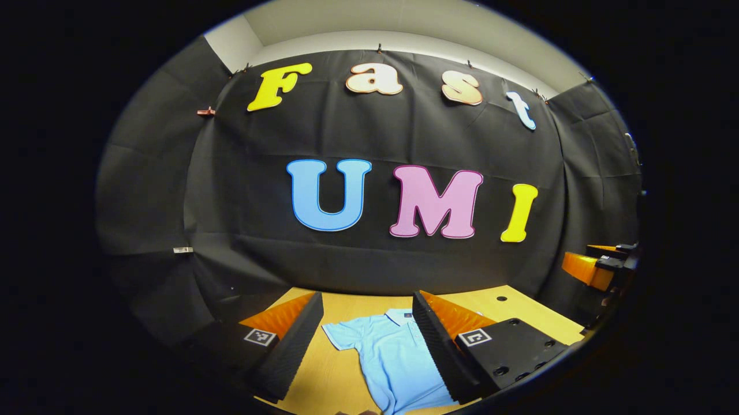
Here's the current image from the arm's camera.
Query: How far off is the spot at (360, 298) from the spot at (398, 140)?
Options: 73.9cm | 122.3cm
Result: 73.9cm
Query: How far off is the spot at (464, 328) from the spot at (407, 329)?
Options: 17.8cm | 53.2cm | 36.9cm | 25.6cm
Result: 53.2cm
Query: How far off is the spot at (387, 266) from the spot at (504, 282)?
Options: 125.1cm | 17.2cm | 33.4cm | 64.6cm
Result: 64.6cm
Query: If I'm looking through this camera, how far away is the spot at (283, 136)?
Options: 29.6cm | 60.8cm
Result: 60.8cm
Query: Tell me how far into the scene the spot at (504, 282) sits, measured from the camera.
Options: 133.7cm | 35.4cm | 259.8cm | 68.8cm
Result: 68.8cm
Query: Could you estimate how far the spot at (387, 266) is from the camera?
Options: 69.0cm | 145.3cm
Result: 69.0cm
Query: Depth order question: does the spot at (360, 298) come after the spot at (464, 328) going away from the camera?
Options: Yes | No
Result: Yes
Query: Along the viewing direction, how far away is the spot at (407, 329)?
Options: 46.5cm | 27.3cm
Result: 46.5cm
